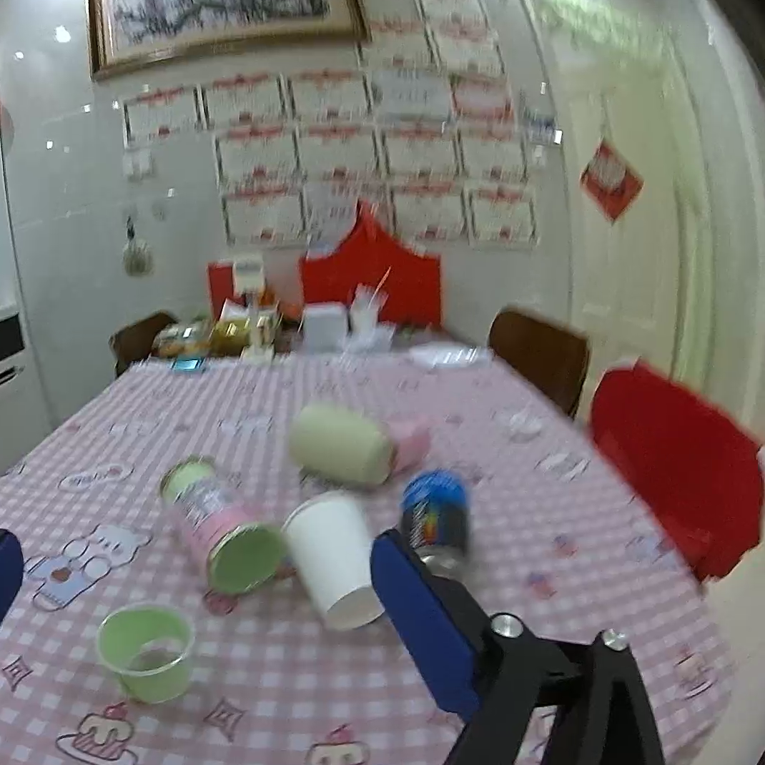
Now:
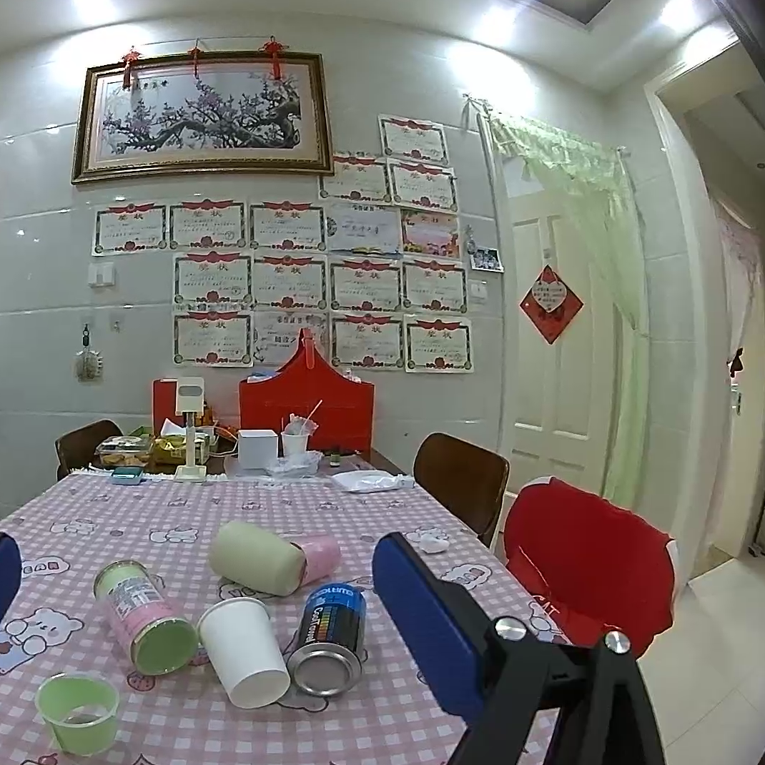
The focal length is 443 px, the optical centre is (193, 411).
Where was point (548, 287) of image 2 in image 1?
[605, 164]
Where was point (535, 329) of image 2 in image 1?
[596, 208]
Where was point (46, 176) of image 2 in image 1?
[62, 79]
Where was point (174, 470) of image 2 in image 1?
[238, 354]
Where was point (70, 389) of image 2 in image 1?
[120, 283]
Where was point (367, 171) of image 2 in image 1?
[407, 36]
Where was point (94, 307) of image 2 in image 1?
[134, 199]
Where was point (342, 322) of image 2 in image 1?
[400, 193]
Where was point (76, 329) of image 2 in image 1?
[119, 223]
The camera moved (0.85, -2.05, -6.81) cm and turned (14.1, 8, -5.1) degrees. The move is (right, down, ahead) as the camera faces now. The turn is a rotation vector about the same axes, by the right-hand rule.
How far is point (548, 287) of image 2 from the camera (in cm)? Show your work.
Same point in image 1: (605, 164)
Lens distortion: too large to triangulate
Depth by eye ~ 170.8 cm
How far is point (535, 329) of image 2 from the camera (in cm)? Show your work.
Same point in image 1: (596, 208)
Lens distortion: too large to triangulate
Depth by eye ~ 183.3 cm
